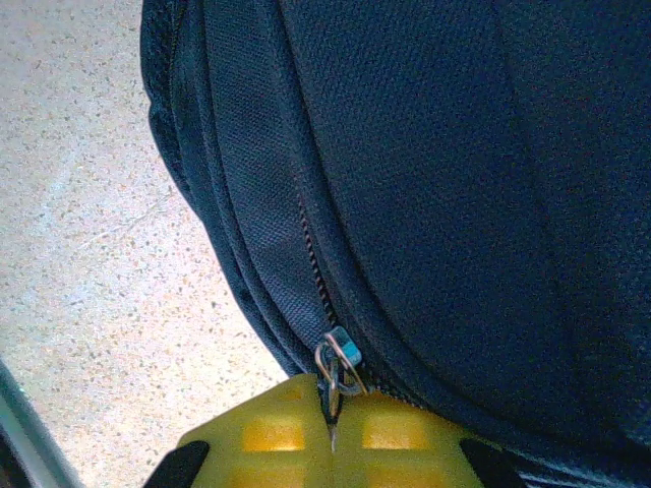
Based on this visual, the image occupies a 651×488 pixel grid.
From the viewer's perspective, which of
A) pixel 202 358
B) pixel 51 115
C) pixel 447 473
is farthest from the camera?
pixel 51 115

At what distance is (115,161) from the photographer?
276 millimetres

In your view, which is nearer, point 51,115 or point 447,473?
point 447,473

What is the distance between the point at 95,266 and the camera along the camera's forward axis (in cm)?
28.7

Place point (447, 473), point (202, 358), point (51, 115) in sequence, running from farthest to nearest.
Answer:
point (51, 115) → point (202, 358) → point (447, 473)

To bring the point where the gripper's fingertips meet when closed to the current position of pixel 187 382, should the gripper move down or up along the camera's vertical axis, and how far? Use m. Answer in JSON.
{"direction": "down", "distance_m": 0.050}

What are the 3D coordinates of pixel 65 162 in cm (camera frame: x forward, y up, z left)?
(30.0, 6.5, 19.9)

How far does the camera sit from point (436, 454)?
0.191 feet

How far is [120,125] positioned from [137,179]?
0.138ft

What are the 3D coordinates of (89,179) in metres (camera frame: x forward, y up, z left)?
(0.288, 0.050, 0.174)

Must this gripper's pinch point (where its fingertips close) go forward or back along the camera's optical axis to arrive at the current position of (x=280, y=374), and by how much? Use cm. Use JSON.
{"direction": "forward", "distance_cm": 12.7}

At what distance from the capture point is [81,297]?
294 mm

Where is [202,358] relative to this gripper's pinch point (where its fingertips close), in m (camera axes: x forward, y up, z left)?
(0.151, -0.033, 0.078)

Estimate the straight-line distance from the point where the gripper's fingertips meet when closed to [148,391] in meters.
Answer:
0.22

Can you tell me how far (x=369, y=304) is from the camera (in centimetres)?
7.6

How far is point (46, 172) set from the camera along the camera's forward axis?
0.31 meters

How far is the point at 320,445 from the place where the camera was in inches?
2.44

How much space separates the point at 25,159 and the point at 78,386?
0.19 meters

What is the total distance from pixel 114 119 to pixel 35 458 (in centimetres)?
27.4

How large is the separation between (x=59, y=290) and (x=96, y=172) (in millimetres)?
99

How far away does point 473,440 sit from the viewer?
0.203 feet

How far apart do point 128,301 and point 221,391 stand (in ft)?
0.31

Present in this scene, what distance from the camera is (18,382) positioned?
13.00 inches

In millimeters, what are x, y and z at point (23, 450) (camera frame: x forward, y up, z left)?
(318, -163, 244)

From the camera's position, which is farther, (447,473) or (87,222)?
(87,222)

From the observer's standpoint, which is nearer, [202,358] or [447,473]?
[447,473]

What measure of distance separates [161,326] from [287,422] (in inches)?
8.47
